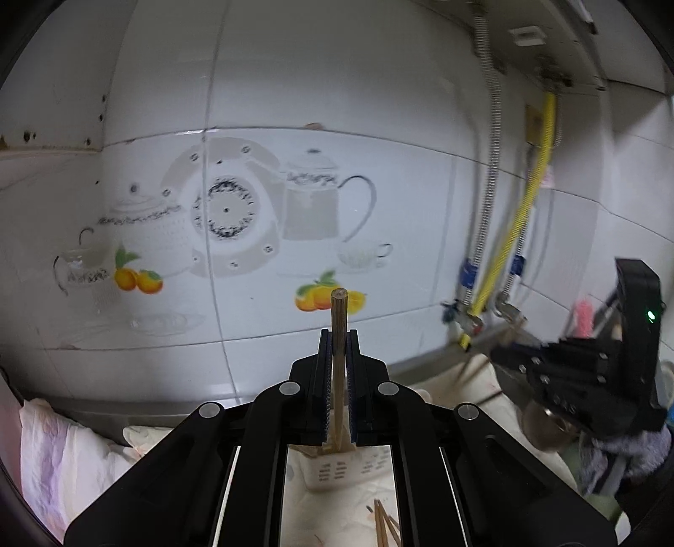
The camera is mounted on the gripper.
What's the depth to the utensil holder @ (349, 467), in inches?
Somewhere near 11 inches.
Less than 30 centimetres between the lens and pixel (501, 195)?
no
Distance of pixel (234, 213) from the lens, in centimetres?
The camera is 25 centimetres from pixel (234, 213).
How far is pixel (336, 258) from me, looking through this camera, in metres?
It's 0.32 metres away.
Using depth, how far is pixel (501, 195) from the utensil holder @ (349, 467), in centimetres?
Around 51 centimetres, point to point.
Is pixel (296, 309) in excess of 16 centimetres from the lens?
yes
